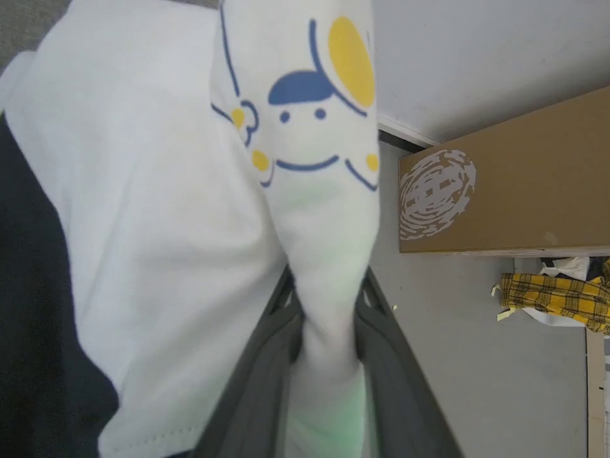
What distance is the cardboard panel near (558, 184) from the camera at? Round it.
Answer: 49 cm
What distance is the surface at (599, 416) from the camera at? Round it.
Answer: 136 cm
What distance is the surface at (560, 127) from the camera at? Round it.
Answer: 50 cm
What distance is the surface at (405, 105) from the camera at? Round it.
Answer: 65 cm
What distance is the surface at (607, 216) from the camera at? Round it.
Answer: 43 cm
